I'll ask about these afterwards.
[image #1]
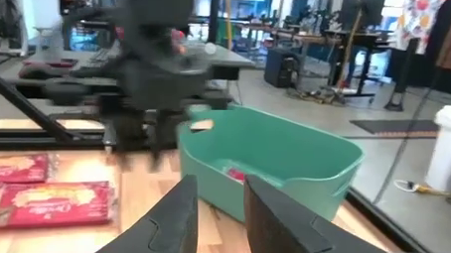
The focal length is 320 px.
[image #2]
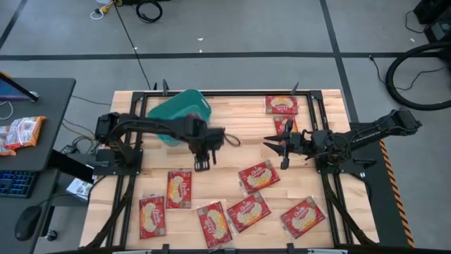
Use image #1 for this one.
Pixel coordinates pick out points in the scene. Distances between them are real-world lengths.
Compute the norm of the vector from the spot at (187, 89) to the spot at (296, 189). 0.21m
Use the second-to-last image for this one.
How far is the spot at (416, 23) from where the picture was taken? 4.93m
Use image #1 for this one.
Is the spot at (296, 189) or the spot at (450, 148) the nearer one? the spot at (296, 189)
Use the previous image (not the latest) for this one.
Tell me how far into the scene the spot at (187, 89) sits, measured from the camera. 0.28m
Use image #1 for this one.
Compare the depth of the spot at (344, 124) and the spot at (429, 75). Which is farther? the spot at (429, 75)
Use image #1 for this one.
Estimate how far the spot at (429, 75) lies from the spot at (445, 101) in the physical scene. 0.44m
